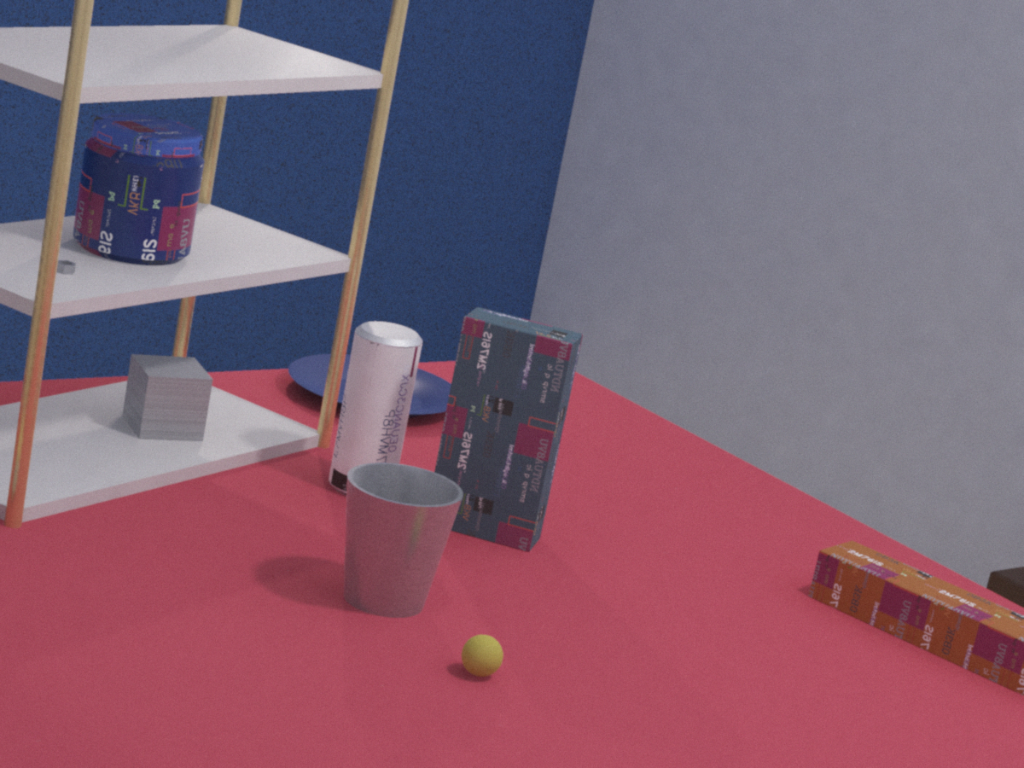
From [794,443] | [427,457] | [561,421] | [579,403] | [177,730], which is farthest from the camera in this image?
[794,443]

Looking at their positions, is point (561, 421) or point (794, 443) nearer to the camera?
point (561, 421)

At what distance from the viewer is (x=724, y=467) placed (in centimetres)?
204.9

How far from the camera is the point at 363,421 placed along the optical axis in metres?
1.77

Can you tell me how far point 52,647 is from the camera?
1432 millimetres

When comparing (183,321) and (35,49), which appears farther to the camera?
(183,321)

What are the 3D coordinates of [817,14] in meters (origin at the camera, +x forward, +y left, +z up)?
(4.626, -0.621, 0.753)

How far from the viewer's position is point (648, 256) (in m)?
4.99

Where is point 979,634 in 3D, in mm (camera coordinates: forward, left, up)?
(1682, -346, -185)

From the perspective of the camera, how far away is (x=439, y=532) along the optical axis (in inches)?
61.60

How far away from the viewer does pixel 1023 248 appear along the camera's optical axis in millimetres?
4328

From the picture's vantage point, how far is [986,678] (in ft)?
5.52

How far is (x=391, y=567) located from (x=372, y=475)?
78 millimetres

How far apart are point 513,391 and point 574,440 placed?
325mm

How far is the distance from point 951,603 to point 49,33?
0.80 m

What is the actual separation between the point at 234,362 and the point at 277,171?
16.03 inches

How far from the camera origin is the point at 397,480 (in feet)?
5.30
